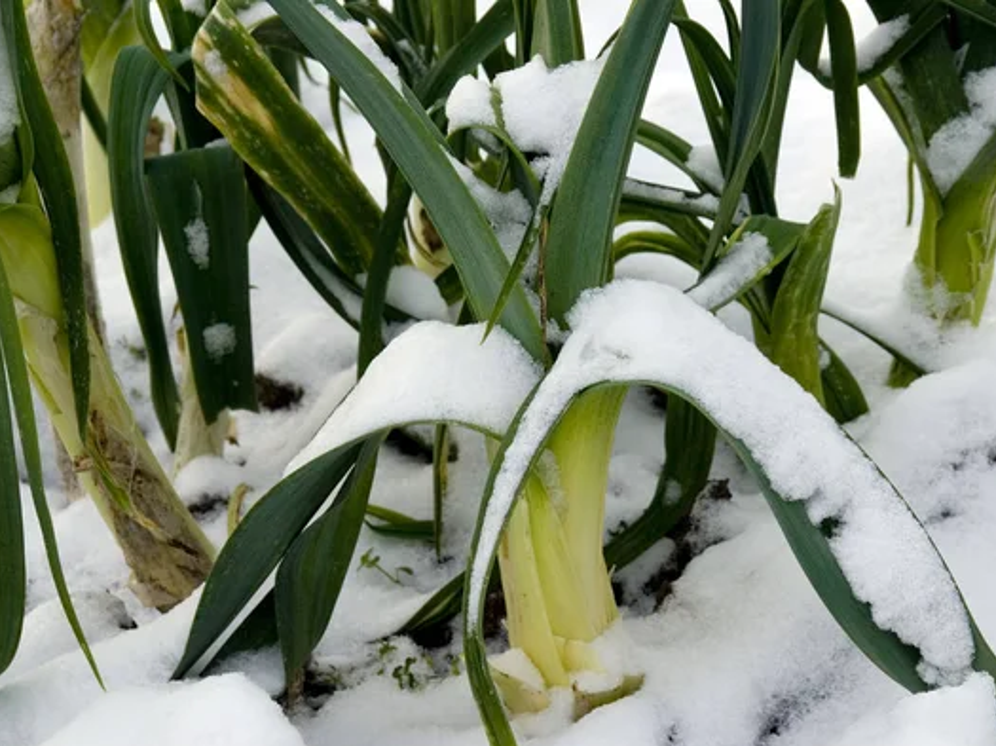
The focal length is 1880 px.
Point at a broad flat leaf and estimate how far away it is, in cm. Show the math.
Pixel: (141, 215)
Edge pixels: (126, 52), (171, 447)
Apparent size = √((171 - 126)² + (447 - 52)²) = 398 px
Actual size ≈ 20.8 cm
Depth = focal length × actual size / apparent size = 1880 × 20.8 / 398 = 98.3 cm
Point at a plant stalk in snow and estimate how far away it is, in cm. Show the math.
Pixel: (562, 559)
Edge pixels: (532, 710), (589, 395)
Apparent size = √((589 - 532)² + (710 - 395)²) = 320 px
Actual size ≈ 15.3 cm
Depth = focal length × actual size / apparent size = 1880 × 15.3 / 320 = 89.9 cm
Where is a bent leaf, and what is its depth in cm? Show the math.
Pixel: (338, 452)
Edge pixels: (175, 676), (498, 331)
Apparent size = √((498 - 175)² + (676 - 331)²) = 473 px
Actual size ≈ 22.0 cm
Depth = focal length × actual size / apparent size = 1880 × 22.0 / 473 = 87.4 cm
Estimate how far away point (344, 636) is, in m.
1.06
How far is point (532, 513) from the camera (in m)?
0.88
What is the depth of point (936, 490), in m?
1.04
